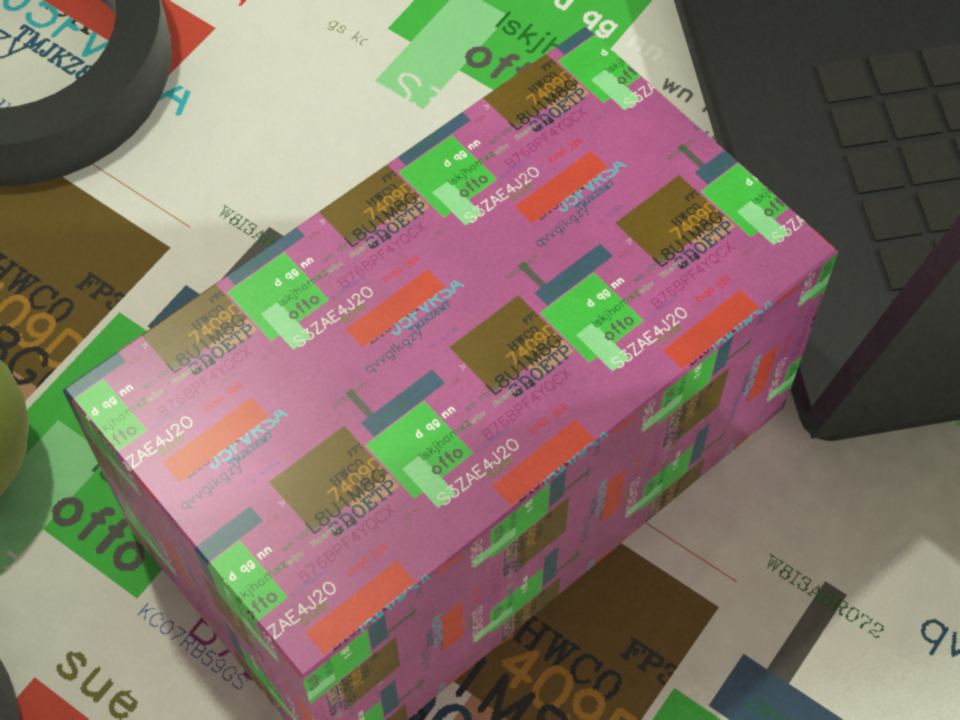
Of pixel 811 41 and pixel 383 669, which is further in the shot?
pixel 811 41

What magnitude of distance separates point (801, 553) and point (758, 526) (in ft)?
0.050

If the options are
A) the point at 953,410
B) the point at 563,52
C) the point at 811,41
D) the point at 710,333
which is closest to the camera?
the point at 710,333

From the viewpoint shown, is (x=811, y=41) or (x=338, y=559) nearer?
(x=338, y=559)

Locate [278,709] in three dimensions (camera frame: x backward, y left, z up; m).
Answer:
(-0.491, 0.059, -0.101)

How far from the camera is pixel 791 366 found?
50.9cm

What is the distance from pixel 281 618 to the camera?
0.407m

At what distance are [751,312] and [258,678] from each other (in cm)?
17.4

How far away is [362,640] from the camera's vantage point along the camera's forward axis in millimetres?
411

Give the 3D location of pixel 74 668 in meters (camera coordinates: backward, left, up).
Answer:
(-0.501, 0.120, -0.092)

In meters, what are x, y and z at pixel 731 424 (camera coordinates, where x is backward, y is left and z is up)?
(-0.509, -0.076, -0.019)

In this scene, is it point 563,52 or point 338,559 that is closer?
point 338,559

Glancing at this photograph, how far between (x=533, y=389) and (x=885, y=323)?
9.3 centimetres

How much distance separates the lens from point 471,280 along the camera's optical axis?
1.479 ft

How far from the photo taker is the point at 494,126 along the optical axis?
0.475 meters

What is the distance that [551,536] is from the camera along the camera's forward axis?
46.0 centimetres

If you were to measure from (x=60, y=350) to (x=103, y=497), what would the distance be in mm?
56

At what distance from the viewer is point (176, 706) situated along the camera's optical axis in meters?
0.496

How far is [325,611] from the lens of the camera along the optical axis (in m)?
0.408

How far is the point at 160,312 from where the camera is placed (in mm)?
558

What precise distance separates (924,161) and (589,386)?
19.5 cm

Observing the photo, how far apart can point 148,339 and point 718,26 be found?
257 millimetres

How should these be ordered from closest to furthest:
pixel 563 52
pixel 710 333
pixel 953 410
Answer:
pixel 710 333 < pixel 563 52 < pixel 953 410
